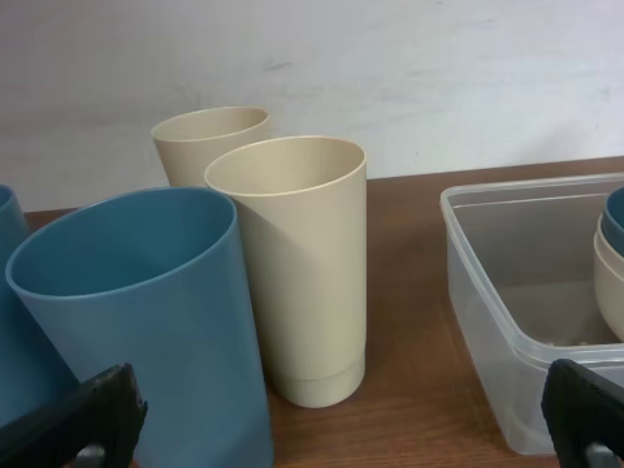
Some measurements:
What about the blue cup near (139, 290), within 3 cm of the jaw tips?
No.
